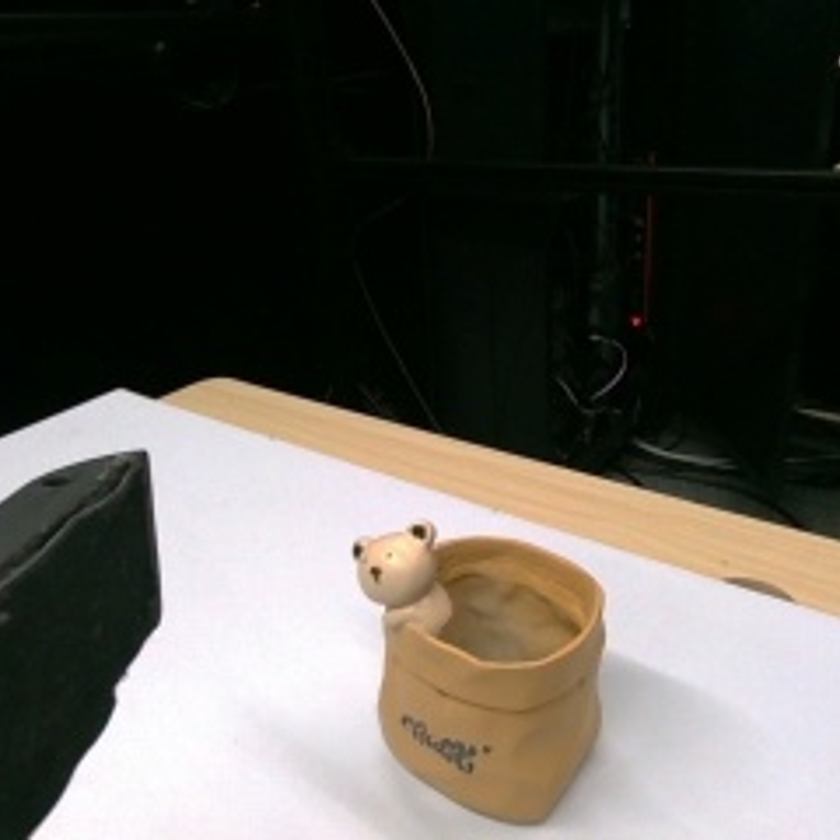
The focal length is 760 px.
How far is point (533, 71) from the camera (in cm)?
123.5
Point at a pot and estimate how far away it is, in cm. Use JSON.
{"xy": [488, 698], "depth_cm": 24.6}
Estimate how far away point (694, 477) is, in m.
1.757
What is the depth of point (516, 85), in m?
1.258
